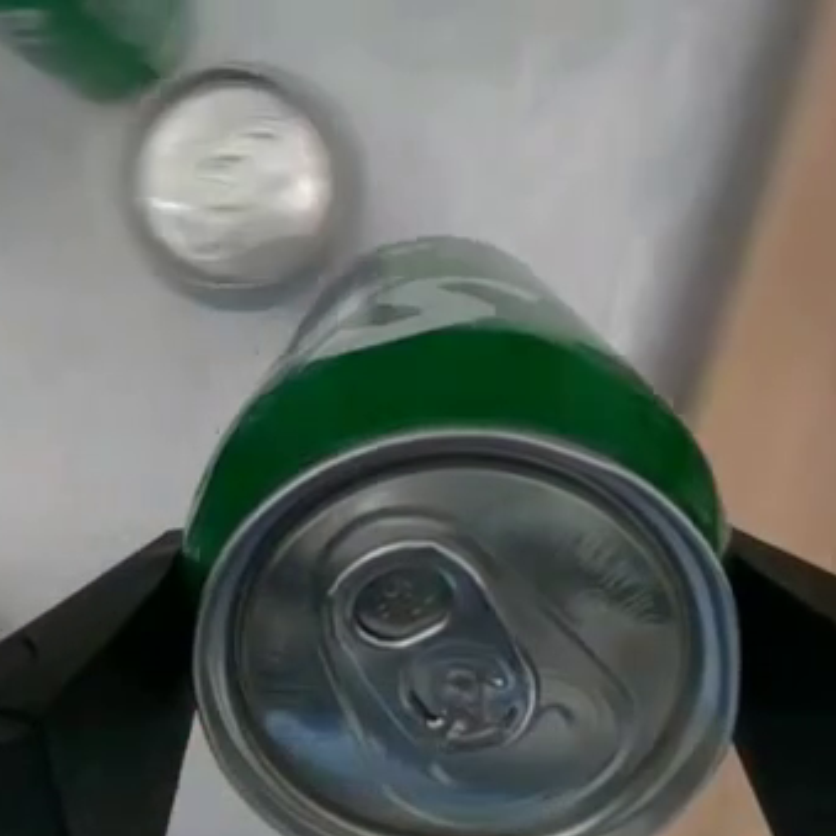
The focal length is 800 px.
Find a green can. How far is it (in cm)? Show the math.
Position in the image: (467, 664)
Edges: (250, 402), (673, 813)
Span in the image = √((673 - 250)² + (813 - 402)²) = 590 px
Actual span ≈ 6.3 cm
Depth = focal length · actual span / span in the image = 800 · 6.3 / 590 = 8.5 cm
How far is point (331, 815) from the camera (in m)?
0.09
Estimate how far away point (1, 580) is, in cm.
34.4
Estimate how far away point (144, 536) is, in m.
0.34
